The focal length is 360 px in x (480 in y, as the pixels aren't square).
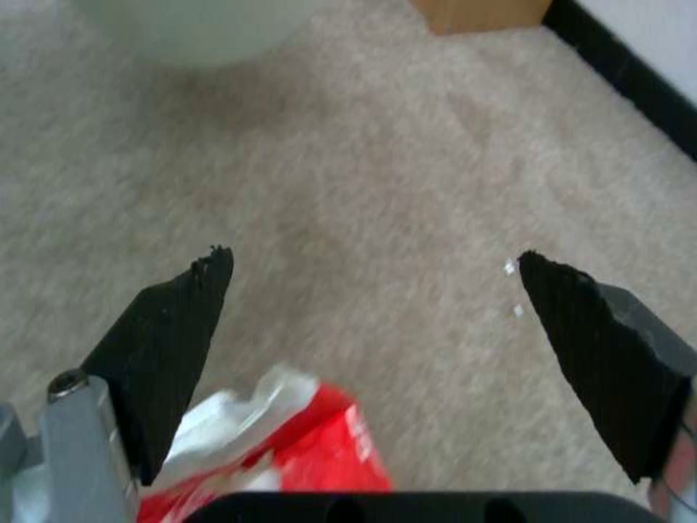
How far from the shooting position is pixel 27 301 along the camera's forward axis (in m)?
0.170

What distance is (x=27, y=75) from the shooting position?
0.750 ft

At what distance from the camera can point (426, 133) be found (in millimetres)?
336

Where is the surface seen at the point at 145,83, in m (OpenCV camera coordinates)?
(-0.149, -0.098, 0.257)

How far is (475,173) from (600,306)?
0.848 feet

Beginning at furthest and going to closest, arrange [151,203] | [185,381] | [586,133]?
[586,133], [151,203], [185,381]

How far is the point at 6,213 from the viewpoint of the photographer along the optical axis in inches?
7.31

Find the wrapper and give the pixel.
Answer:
[291, 444]

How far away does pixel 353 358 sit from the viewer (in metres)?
0.208

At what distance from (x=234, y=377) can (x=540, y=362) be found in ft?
0.678

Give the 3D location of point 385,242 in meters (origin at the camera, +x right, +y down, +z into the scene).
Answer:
(0.027, -0.010, 0.257)

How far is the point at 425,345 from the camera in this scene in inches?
8.94

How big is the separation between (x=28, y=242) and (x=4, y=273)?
1.5 cm

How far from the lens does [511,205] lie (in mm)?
325

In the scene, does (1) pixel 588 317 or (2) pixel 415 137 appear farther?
(2) pixel 415 137

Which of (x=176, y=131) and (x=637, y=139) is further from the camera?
(x=637, y=139)

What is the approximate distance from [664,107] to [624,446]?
668 millimetres

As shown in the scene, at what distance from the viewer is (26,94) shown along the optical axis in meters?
0.222
